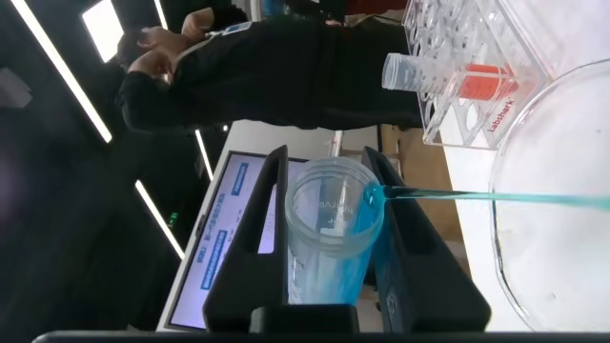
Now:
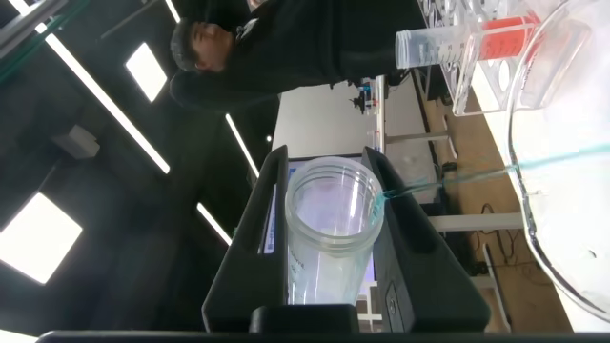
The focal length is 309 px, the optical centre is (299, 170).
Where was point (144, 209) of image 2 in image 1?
[73, 176]
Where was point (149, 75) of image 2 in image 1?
[107, 34]
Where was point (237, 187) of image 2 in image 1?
[183, 171]
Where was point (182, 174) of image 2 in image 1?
[124, 147]
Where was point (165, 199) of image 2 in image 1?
[100, 170]
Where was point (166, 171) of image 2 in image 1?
[107, 140]
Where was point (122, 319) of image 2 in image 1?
[22, 294]
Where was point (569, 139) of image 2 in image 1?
[517, 184]
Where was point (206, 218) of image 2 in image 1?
[142, 196]
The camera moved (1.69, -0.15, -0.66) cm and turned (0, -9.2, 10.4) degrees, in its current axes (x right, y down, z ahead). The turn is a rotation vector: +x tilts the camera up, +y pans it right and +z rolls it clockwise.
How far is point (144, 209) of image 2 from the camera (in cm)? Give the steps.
Match in image 1: (73, 176)
Lens distortion: small
Corrected for the turn = (73, 176) rotated by (0, 9.2, -10.4) degrees = (146, 208)
Disparity in x = 146 - 144 = 2 px, too small to triangulate
Estimated depth: about 371.1 cm
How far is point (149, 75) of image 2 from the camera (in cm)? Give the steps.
Match in image 1: (107, 34)
Lens distortion: small
Corrected for the turn = (107, 34) rotated by (0, 9.2, -10.4) degrees = (151, 75)
Disparity in x = 151 - 149 = 2 px, too small to triangulate
Estimated depth: about 364.4 cm
